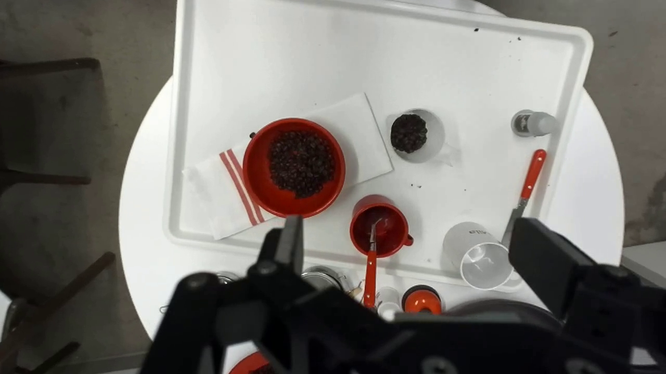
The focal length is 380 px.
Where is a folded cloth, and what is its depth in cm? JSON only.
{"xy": [359, 124], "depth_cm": 63.7}
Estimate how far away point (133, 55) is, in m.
1.422
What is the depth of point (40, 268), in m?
1.611
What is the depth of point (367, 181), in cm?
65.8
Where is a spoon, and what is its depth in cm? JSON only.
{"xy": [371, 275], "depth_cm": 54.3}
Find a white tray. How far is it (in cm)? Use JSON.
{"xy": [333, 56], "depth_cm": 62.1}
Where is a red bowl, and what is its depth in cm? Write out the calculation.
Position in the image: (258, 169)
Edge pixels: (243, 166), (345, 168)
Size in the image = sqrt((345 - 243)**2 + (168 - 166)**2) = 102 px
Actual size ~ 16.3 cm
Distance = focal length * actual size / size in the image = 380 * 16.3 / 102 = 60.7 cm
